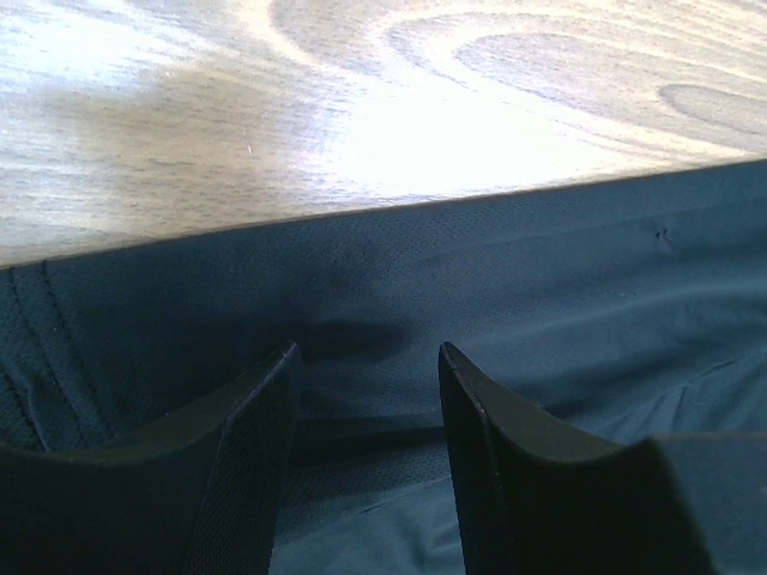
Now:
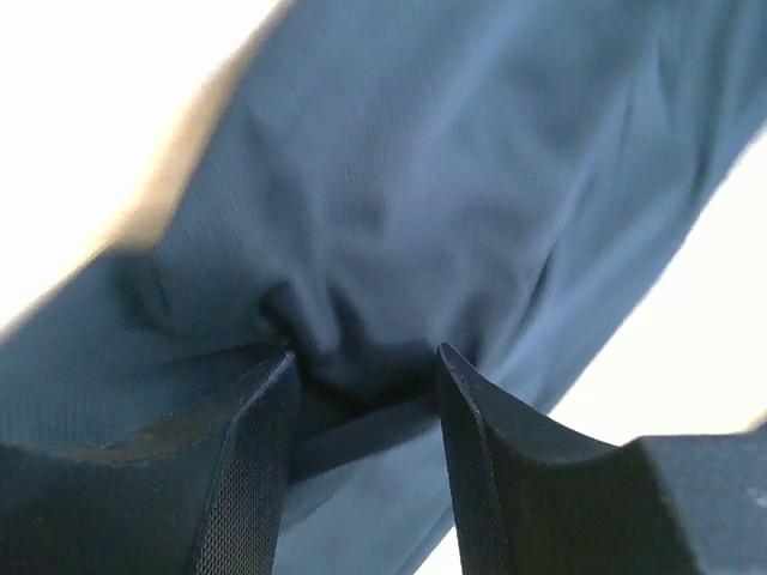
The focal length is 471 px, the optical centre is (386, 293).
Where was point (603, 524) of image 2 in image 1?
on the gripper
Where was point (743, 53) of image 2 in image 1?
out of view
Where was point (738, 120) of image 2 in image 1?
out of view
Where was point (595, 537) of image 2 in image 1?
on the gripper
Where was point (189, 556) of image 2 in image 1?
on the gripper
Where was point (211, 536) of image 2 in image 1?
on the gripper
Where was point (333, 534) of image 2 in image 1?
out of view
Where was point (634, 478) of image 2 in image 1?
on the gripper
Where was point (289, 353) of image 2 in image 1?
on the gripper
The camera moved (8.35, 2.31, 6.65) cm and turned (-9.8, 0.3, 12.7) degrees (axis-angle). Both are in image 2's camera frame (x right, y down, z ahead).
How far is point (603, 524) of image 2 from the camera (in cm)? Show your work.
In image 1: it moves with the camera, so can't triangulate
Depth by eye ≈ 4.1 cm
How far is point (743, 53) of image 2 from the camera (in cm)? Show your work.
In image 1: out of view, so can't triangulate
Depth by eye ≈ 21.7 cm
